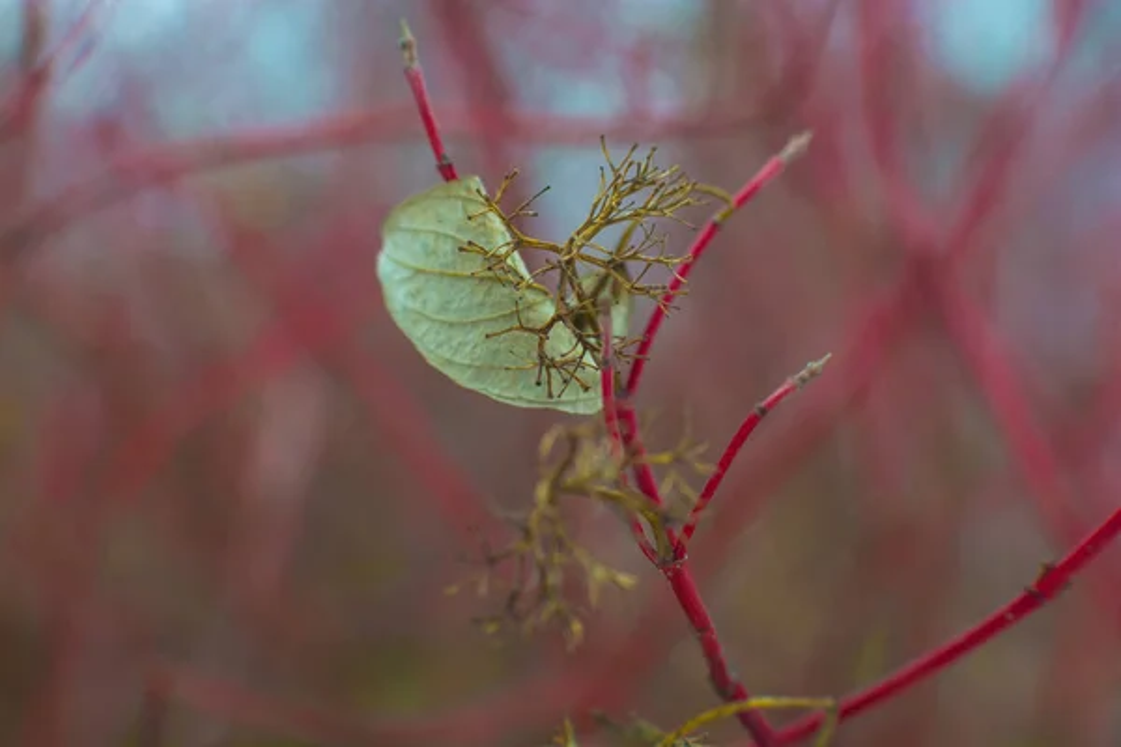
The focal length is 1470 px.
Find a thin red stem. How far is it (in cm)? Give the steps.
Pixel: (703, 245)
Opposite edges: (626, 391), (802, 133)
Size in the image = √((802 − 626)² + (391 − 133)²) = 312 px
True size ≈ 5.6 cm
Distance from the camera = focal length × true size ÷ size in the image = 1470 × 5.6 ÷ 312 = 26.4 cm
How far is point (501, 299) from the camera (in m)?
0.253
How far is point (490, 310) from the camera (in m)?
0.252
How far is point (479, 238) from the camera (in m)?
0.252
